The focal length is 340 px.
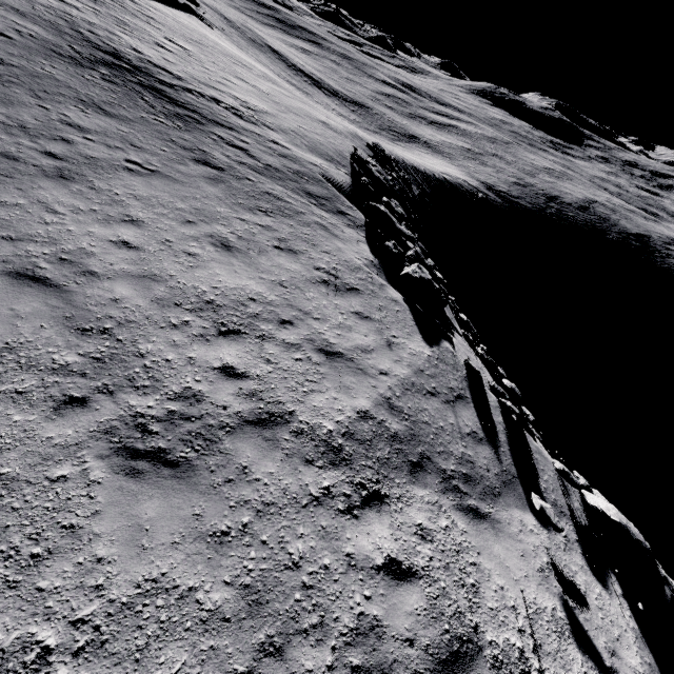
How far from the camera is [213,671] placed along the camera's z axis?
138 inches

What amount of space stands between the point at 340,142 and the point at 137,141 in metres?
14.8

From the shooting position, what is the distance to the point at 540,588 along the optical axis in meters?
5.89

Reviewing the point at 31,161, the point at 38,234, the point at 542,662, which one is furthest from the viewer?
the point at 31,161

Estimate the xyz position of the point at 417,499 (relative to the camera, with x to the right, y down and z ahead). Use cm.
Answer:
(145, 293, 606)

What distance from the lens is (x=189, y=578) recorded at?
156 inches

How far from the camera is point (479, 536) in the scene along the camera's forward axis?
20.1 feet

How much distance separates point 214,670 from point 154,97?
18.5m

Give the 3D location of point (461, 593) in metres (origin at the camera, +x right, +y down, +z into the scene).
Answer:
(1.87, 3.85, 5.05)

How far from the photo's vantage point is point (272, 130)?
17609 mm

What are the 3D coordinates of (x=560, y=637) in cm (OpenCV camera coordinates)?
(353, 474, 532)

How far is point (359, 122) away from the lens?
6322 cm

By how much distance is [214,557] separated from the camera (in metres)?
4.18

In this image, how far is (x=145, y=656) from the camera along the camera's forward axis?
3.42 meters

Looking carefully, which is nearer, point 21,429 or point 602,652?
point 21,429

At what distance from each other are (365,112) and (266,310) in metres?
78.8

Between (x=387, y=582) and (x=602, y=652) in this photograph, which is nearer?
(x=387, y=582)

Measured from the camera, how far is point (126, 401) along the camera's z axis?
16.9ft

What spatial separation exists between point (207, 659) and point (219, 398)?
327cm

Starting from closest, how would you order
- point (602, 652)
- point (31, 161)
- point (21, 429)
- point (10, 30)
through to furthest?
point (21, 429), point (602, 652), point (31, 161), point (10, 30)

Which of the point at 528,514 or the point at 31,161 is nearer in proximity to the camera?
the point at 528,514

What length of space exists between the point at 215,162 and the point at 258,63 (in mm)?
46823

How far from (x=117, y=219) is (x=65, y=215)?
3.18ft
